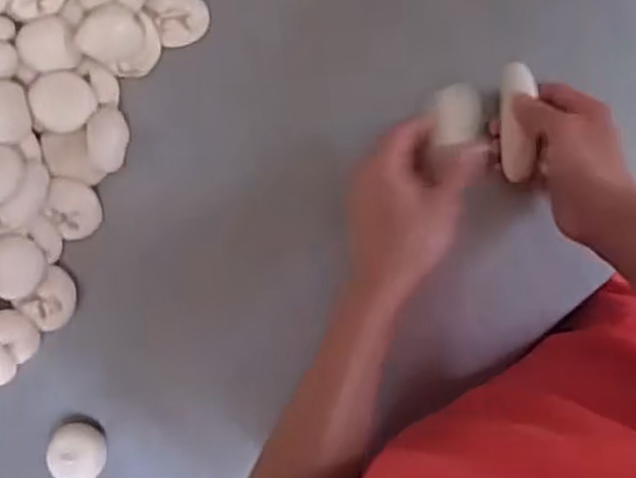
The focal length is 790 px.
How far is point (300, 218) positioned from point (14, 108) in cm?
24.0

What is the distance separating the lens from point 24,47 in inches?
23.65

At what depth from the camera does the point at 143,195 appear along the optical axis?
63.7 cm

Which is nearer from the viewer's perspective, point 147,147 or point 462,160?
point 462,160

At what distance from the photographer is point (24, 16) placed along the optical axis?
59.9 centimetres

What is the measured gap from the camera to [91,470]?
2.146 ft

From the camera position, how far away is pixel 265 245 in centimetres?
65.1

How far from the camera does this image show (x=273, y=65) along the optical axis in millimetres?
638

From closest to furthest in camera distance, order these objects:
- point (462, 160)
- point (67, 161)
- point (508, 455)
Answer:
point (508, 455), point (462, 160), point (67, 161)

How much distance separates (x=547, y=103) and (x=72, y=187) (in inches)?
14.61

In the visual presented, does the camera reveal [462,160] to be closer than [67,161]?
Yes

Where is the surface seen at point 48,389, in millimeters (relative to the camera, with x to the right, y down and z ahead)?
(-223, 124, 653)

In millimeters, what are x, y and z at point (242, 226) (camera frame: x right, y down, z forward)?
(-63, -10, 648)

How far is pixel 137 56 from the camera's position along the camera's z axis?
2.047 ft

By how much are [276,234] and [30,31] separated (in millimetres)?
249

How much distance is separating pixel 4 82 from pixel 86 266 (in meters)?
0.156

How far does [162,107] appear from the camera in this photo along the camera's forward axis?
632 millimetres

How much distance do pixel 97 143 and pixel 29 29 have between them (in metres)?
0.101

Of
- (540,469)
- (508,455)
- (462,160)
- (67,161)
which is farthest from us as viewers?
(67,161)

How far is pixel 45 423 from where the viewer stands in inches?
25.94

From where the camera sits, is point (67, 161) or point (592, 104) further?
point (67, 161)

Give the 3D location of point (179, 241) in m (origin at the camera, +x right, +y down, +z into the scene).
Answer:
(-0.113, 0.002, 0.641)

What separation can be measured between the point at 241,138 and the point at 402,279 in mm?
207
